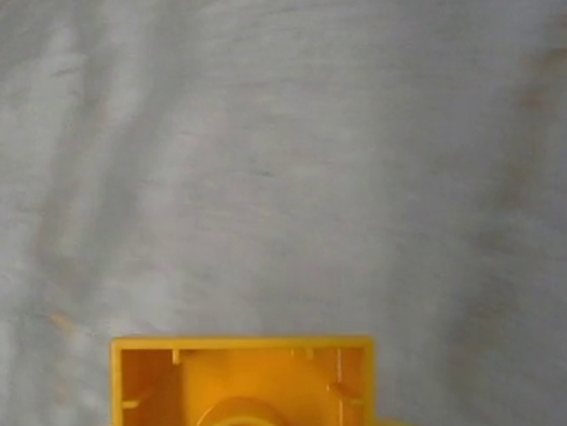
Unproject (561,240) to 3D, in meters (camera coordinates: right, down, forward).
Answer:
(0.072, 0.007, 0.178)

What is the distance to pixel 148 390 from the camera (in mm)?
81

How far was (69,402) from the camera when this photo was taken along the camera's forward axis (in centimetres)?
14.9

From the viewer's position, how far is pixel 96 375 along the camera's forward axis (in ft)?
0.496

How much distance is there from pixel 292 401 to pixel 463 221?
103mm

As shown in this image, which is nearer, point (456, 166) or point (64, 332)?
point (64, 332)

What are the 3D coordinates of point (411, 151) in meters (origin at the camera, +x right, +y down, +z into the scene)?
(0.033, -0.016, 0.177)

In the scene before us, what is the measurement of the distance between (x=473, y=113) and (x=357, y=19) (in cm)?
4.0

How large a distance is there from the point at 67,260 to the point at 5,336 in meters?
0.022

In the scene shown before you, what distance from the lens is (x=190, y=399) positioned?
84 millimetres

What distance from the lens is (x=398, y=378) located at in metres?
0.163

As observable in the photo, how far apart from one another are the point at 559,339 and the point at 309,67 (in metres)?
0.094

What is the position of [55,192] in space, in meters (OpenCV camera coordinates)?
(-0.055, -0.005, 0.159)

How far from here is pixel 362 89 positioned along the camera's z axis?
0.179 metres

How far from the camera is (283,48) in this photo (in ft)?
0.584

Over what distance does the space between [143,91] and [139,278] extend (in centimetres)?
4.8

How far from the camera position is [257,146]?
0.170m

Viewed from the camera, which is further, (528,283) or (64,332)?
(528,283)

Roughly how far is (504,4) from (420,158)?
54 millimetres

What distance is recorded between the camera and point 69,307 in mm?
154
